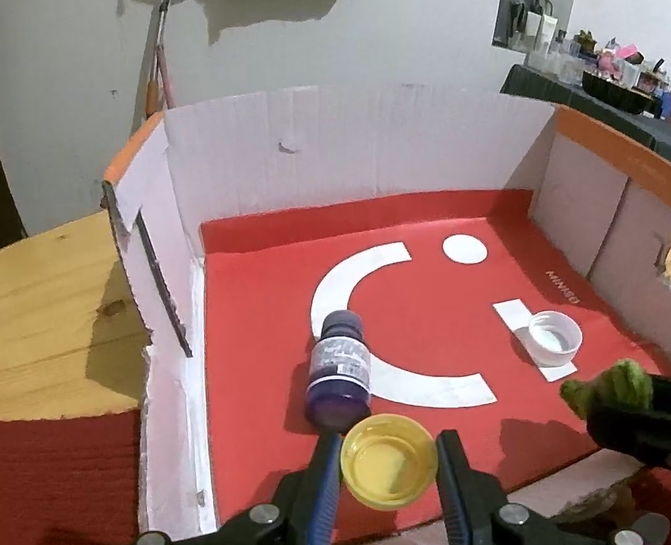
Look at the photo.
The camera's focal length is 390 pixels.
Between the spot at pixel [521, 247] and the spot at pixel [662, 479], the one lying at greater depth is the spot at pixel [521, 247].
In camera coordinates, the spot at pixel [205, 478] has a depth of 14 centimeters.
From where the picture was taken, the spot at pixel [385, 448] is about 11 centimeters away.
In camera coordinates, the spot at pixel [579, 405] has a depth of 12 centimeters.
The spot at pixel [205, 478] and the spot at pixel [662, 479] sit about 23 centimeters from each other.
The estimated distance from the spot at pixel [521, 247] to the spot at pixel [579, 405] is 17 centimeters.
